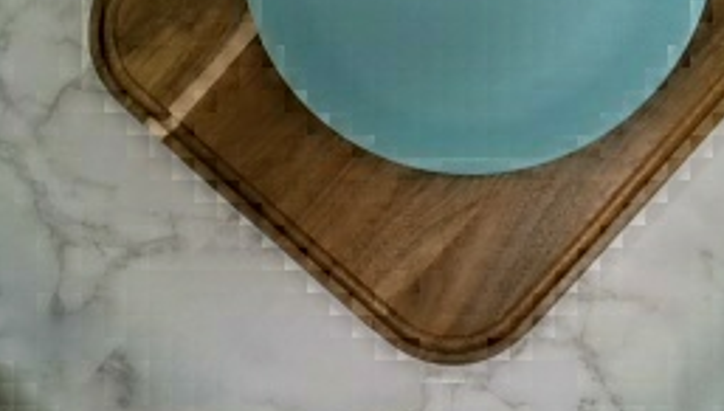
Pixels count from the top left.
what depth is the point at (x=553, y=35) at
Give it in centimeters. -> I'd estimate 46.7 centimeters.
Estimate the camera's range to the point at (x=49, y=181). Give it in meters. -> Roughly 0.532 meters from the viewpoint.
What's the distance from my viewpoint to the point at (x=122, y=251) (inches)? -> 20.7 inches.
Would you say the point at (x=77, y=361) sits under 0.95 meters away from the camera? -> yes
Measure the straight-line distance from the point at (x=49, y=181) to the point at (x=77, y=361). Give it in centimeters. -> Just about 10.7 centimeters.
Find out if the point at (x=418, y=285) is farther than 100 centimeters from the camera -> no
